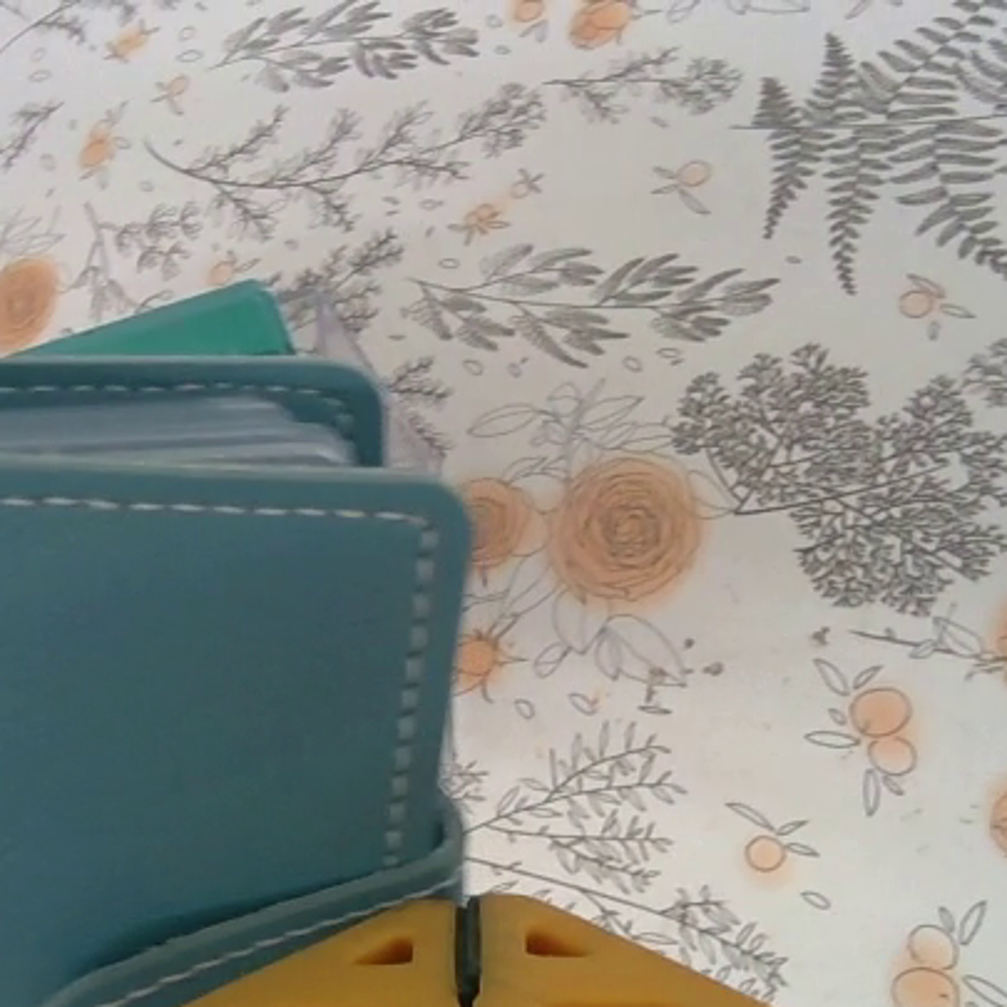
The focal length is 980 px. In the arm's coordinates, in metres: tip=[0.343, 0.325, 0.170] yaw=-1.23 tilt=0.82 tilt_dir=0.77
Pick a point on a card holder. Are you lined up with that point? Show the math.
Card holder: pixel (50, 734)
Going straight down, the gripper lands at: (740, 894)
Error right in the picture ≈ -0.018 m
Error up in the picture ≈ 0.017 m
Picture right, in the arm's axes = (cos(yaw), sin(yaw)) = (cos(-1.23), sin(-1.23)) = (0.334, -0.942)
Picture up, in the arm's axes = (-sin(yaw), cos(yaw)) = (0.942, 0.334)
Move = error right * picture right + error up * picture up = -0.018 * (0.334, -0.942) + 0.017 * (0.942, 0.334) = (0.010, 0.023) m
Goal = tip + move = (0.343, 0.325) + (0.010, 0.023) = (0.353, 0.348) m
Distance to move = sqrt(0.010^2 + 0.023^2) = 0.025 m
Lined up (within 0.02 m)? 0.025 >= 0.02, so no
